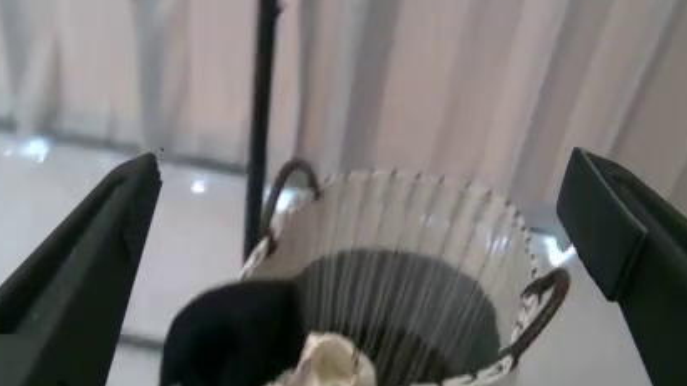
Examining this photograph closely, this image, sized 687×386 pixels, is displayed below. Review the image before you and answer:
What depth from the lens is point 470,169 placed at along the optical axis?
1532mm

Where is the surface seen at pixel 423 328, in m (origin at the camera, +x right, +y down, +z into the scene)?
(0.139, 0.236, 0.958)

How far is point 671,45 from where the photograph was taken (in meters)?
1.295

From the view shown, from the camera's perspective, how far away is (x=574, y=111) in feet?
4.584

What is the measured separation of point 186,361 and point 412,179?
0.471 meters

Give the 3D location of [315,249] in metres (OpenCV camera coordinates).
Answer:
(-0.043, 0.084, 0.805)

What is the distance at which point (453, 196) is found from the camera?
864 millimetres

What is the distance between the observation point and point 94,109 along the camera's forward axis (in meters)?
1.625

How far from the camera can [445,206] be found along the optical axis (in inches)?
34.23

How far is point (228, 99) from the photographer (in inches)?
61.36

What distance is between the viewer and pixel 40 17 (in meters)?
1.502

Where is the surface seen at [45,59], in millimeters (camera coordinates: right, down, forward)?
(-881, -396, 1555)

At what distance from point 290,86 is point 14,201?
0.774 meters

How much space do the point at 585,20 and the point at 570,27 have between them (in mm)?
37

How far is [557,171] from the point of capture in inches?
57.96

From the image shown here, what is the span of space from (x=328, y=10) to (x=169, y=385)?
108.6cm

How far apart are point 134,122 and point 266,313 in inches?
50.45

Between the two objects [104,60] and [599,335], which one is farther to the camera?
[104,60]

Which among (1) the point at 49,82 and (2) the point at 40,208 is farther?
(1) the point at 49,82

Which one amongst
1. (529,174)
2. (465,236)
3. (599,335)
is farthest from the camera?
(529,174)

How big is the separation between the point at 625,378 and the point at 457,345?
52.3cm

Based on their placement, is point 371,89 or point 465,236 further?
point 371,89

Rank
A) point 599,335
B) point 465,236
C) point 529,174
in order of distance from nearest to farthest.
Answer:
point 465,236
point 599,335
point 529,174
